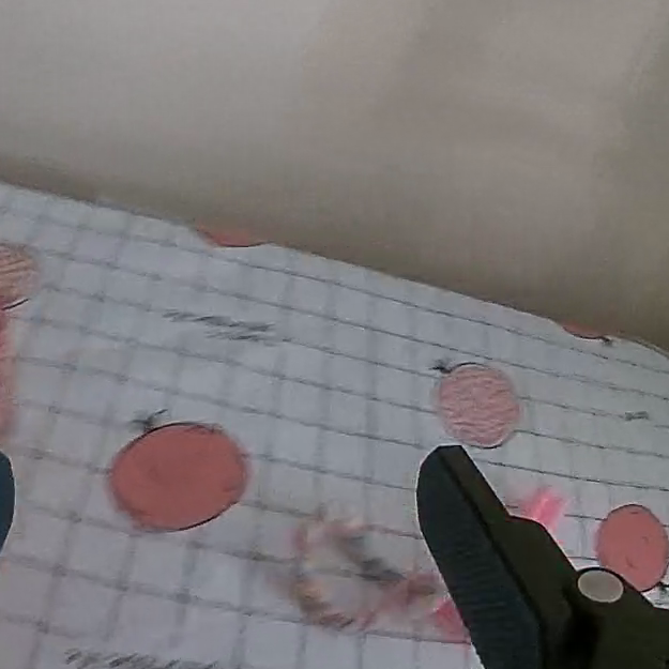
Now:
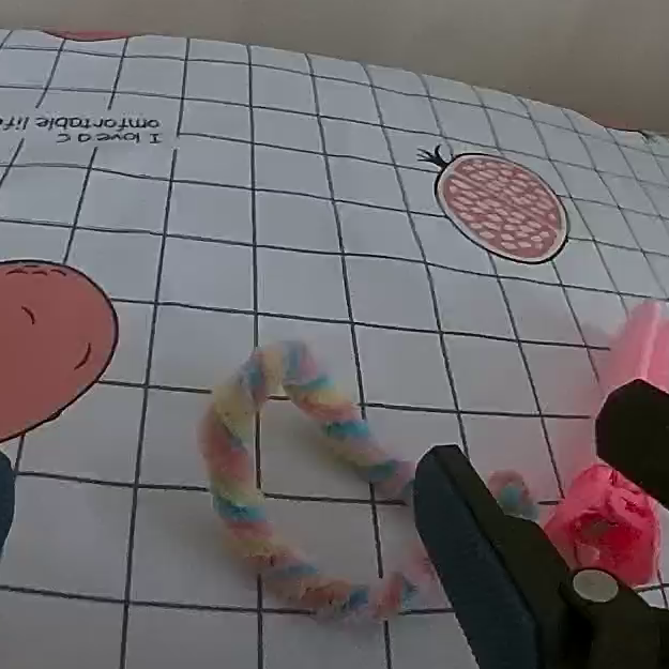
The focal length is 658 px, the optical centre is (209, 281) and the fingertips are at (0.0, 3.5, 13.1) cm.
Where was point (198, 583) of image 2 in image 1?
[276, 604]
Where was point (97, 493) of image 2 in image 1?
[234, 560]
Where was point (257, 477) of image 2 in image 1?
[315, 560]
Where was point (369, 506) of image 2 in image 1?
[364, 578]
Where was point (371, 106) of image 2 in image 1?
[407, 321]
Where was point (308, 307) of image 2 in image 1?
[349, 469]
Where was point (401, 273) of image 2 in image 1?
[403, 452]
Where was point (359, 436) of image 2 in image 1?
[365, 545]
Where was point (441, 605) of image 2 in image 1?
[391, 631]
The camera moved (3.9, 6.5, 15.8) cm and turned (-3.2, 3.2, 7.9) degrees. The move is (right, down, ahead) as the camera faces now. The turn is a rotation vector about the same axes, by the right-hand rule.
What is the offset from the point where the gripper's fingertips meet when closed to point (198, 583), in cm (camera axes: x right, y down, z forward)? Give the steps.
Match in image 1: (276, 604)
Lens distortion: too large to triangulate
Depth ≈ 13.4 cm
Right of the camera ≈ -0.2 cm
Down from the camera ≈ 6.6 cm
From the fingertips = (right, down, depth) − fingertips = (-0.2, 6.6, 13.4) − (0.0, 3.5, 13.1) = (-0.2, 3.1, 0.3) cm
Would the fingertips close on that exact spot? no
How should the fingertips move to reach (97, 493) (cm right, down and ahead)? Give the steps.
Match in image 1: (234, 560)
Lens distortion: too large to triangulate
Depth ≈ 14.7 cm
Right of the camera ≈ -2.6 cm
Down from the camera ≈ 5.0 cm
From the fingertips = (right, down, depth) − fingertips = (-2.6, 5.0, 14.7) − (0.0, 3.5, 13.1) = (-2.6, 1.5, 1.6) cm
Would the fingertips close on that exact spot? no
